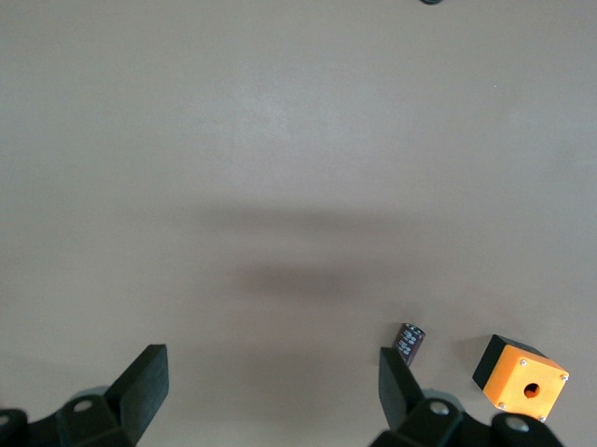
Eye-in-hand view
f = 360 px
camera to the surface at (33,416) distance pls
Close to 52.6 cm.
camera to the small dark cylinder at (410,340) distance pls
Close to 48.6 cm.
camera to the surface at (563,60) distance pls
Close to 45.3 cm.
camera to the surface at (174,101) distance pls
Close to 45.4 cm.
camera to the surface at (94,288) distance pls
Close to 49.4 cm.
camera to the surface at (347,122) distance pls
Close to 46.2 cm.
